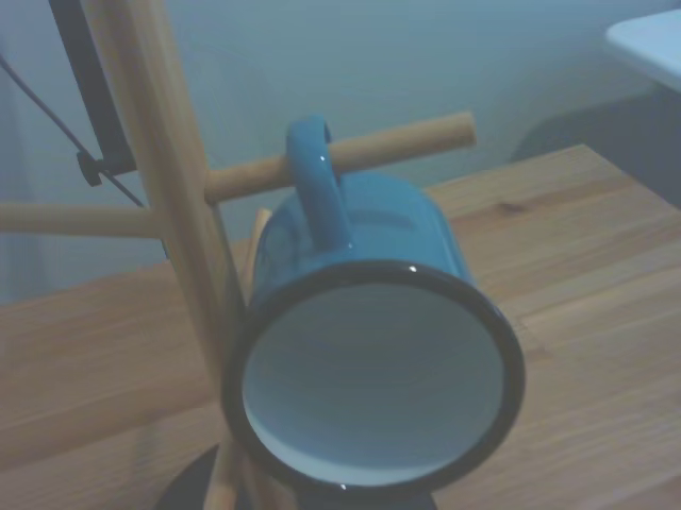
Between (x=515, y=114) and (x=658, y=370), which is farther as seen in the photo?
(x=515, y=114)

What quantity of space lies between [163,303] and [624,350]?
32.7cm

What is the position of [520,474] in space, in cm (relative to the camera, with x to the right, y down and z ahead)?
(9.9, 11.8, 35.9)

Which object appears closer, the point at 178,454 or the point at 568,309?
the point at 178,454

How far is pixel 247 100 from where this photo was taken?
792 millimetres

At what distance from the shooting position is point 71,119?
0.735 m

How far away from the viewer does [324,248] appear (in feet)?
0.617

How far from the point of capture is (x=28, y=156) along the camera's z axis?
2.424 ft

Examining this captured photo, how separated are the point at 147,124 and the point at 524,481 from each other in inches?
11.04

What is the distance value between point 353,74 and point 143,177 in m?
0.661

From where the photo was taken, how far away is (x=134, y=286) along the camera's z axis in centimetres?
52.1

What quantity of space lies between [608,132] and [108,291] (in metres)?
0.804

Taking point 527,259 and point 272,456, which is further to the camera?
point 527,259

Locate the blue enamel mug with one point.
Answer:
(371, 356)

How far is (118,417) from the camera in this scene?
41.7 cm

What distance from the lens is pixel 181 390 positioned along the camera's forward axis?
1.407 ft

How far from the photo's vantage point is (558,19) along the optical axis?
865mm

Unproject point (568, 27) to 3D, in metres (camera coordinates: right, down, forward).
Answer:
(0.305, -0.309, 0.877)
